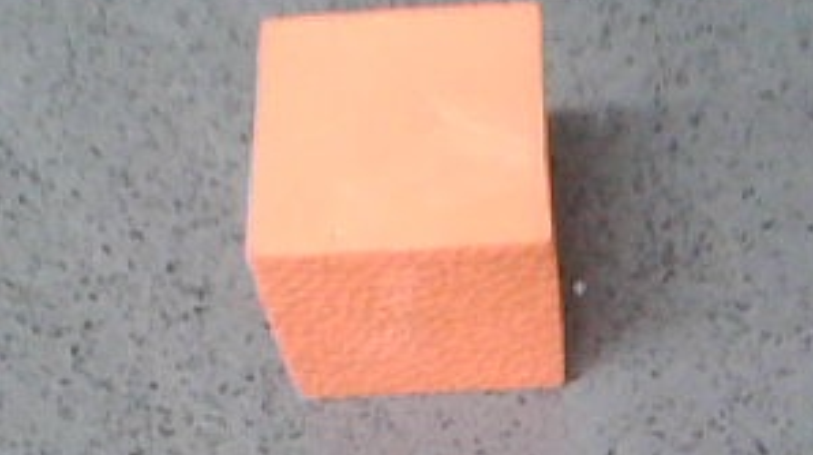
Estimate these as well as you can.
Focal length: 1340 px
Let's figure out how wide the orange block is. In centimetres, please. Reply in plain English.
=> The true width of the orange block is 5.7 cm.
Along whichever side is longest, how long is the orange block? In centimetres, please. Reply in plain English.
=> The true length of the orange block, not its pixel size, is 8.2 cm.
